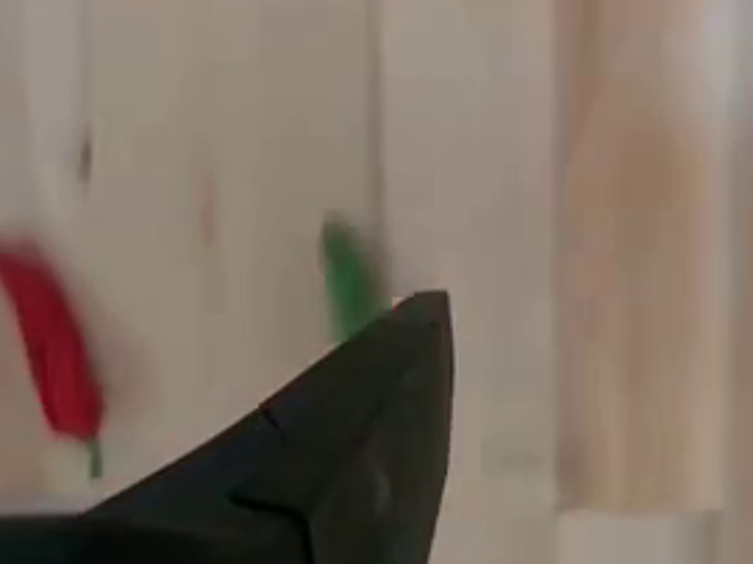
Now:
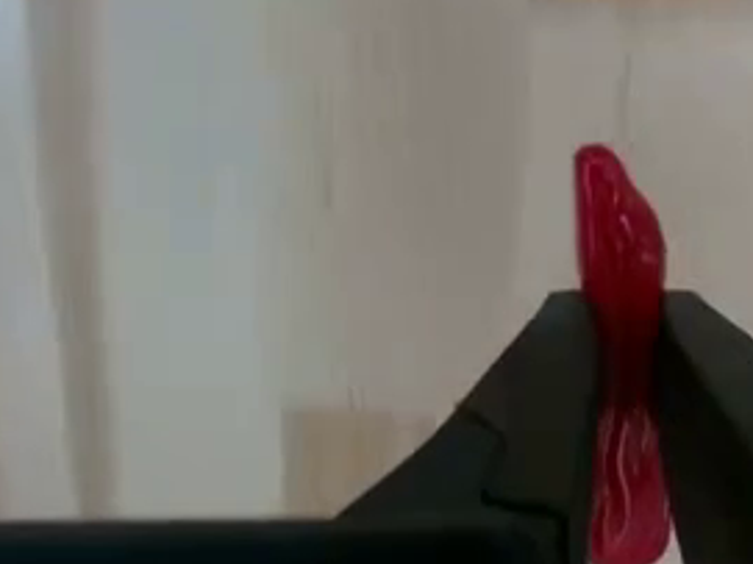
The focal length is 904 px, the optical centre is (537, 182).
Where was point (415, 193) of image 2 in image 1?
out of view
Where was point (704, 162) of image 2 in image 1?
[135, 61]
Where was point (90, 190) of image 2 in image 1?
out of view
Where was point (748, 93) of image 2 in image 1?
[156, 15]
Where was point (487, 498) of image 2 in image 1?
on the gripper
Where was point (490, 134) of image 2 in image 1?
[2, 52]
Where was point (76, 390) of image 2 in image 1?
out of view
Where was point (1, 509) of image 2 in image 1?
out of view
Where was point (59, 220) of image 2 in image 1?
out of view
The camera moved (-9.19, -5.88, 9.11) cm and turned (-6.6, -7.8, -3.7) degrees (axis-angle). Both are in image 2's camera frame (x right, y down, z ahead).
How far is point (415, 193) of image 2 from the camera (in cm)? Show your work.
In image 1: out of view, so can't triangulate
Estimated depth ~ 14.7 cm
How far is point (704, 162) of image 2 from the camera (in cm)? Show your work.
In image 1: (135, 61)
Lens distortion: small
Corrected for the turn = (135, 61) rotated by (6.6, 7.8, 3.7) degrees = (279, -60)
Parallax in x = 279 - 704 = -425 px
Pixels from centre = 279 - 537 = -258 px
Depth = (focal length * move right - pixels from centre * move ahead) / parallax = (904 * (-9.19) - (-258) * 9.11) / (-425) = (-8307.76 - (-2350.38)) / (-425) = -5957.38 / (-425) = 14.0 cm
